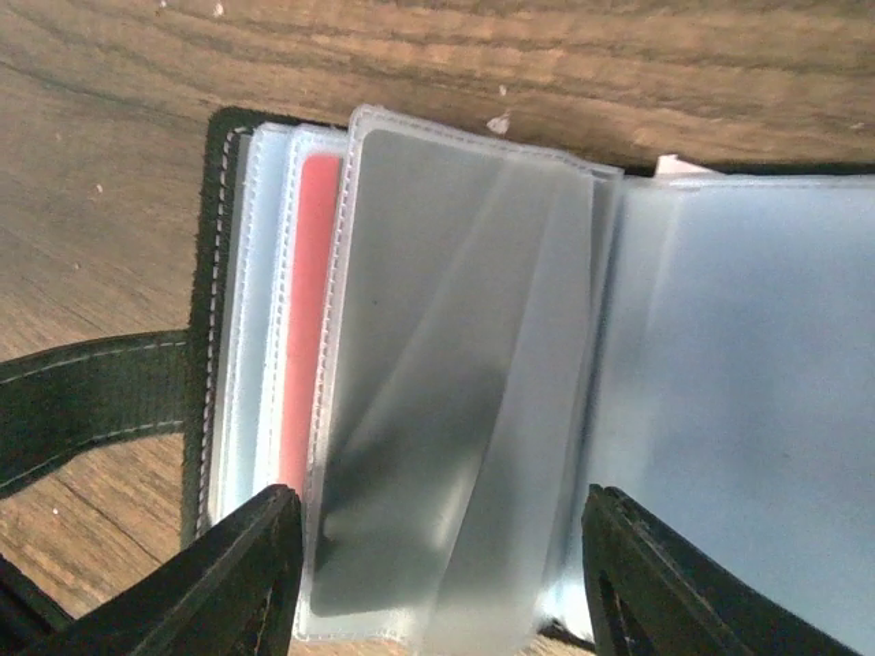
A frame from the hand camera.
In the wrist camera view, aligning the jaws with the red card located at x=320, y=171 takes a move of 2.2 cm to the left and 5.7 cm up.
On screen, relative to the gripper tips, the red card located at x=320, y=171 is higher.
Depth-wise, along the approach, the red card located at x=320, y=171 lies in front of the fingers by 2.3 cm.
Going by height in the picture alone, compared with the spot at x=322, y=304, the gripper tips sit lower.
